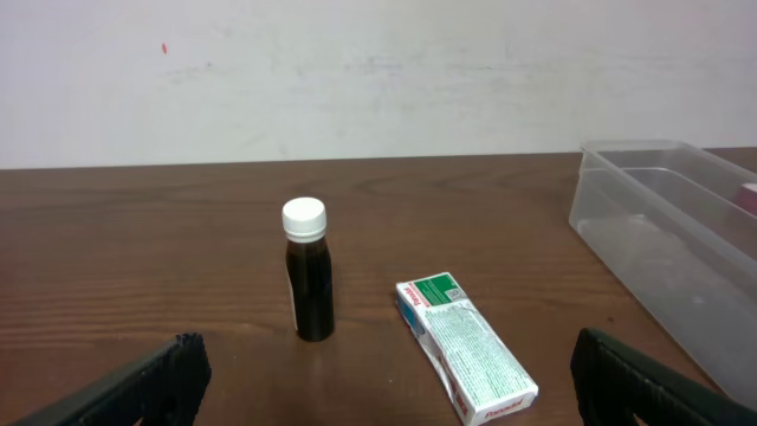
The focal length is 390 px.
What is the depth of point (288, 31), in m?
0.513
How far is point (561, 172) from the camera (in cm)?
58.8
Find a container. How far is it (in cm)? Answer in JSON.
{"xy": [664, 220], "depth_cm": 31.0}
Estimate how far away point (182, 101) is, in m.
0.545
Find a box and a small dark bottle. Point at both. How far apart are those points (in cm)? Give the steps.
Box: pixel (490, 386), depth ≈ 24.3 cm
Small dark bottle: pixel (303, 213), depth ≈ 25.9 cm
Gap across the image ≈ 16.4 cm
Depth gap = 25.9 - 24.3 = 1.6 cm
Distance = √(gap across the image² + depth gap²) = √(16.4² + 1.6²) = 16.5 cm
